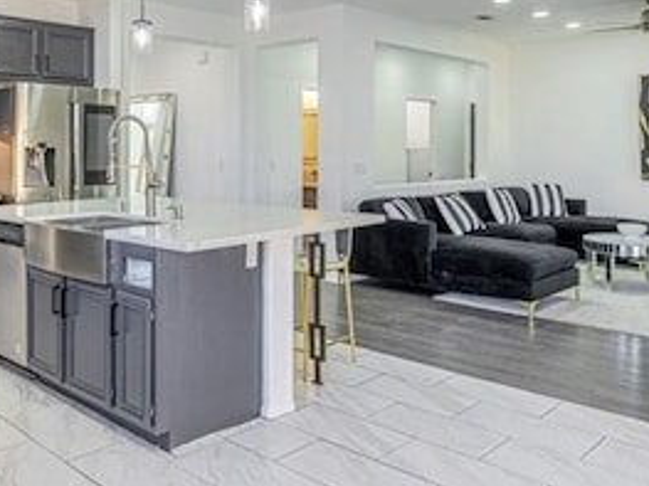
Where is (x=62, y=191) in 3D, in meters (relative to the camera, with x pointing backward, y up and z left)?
(-5.35, 0.43, 2.10)

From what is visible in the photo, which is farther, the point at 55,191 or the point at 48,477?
the point at 55,191

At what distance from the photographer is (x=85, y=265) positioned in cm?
319

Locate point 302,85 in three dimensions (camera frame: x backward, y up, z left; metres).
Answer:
(-7.86, 1.88, 0.27)

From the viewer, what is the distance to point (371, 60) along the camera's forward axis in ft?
22.4

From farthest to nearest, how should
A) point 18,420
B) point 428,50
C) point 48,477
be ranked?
point 428,50 → point 18,420 → point 48,477

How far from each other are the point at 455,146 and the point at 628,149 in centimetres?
201

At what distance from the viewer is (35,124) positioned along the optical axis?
16.9ft

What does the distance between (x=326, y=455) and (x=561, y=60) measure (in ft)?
23.6

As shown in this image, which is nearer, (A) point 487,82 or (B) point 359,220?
(B) point 359,220

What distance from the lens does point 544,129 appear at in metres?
9.00

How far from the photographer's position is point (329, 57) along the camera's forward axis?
6497 mm

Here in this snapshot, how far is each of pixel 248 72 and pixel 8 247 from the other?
3.98m

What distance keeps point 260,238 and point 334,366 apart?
1.47 metres

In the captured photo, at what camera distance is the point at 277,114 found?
7574 mm

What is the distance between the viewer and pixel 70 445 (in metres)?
3.06

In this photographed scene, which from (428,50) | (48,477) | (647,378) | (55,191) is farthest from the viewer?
(428,50)

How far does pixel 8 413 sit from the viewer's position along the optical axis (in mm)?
3383

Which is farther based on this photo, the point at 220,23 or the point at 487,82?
the point at 487,82

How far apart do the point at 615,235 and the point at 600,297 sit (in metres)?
0.78

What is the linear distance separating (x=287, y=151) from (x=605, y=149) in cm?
396

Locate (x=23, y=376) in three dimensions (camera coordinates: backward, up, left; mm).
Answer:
(-3874, -721, 1689)

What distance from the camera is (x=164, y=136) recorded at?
7167 millimetres
